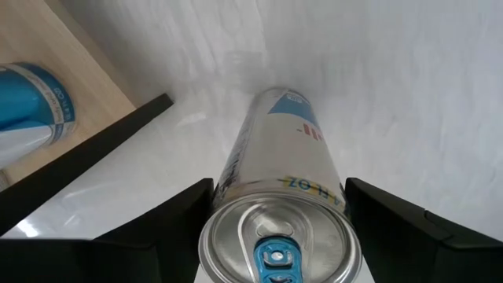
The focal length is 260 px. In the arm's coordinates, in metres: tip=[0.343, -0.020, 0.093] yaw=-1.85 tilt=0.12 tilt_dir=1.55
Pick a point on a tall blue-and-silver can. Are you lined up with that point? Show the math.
Tall blue-and-silver can: at (277, 196)
Spot straight below the gripper: (277, 188)
Gap right in the picture ~ 0.000 m
Gap up in the picture ~ 0.017 m, ignoring height (the point only appears below the landing spot because of the viewpoint)
Picture right, in the arm's axes = (cos(yaw), sin(yaw)) = (cos(-1.85), sin(-1.85)) = (-0.276, -0.961)
Picture up, in the arm's axes = (-sin(yaw), cos(yaw)) = (0.961, -0.276)
Move = gap right * picture right + gap up * picture up = 0.000 * (-0.276, -0.961) + 0.017 * (0.961, -0.276) = (0.016, -0.005) m
New position = tip + move = (0.343, -0.020) + (0.016, -0.005) = (0.359, -0.025) m
Distance to move = sqrt(0.016**2 + (-0.005)**2) = 0.017 m
Lined up (within 0.02 m)? 0.017 < 0.02, so yes
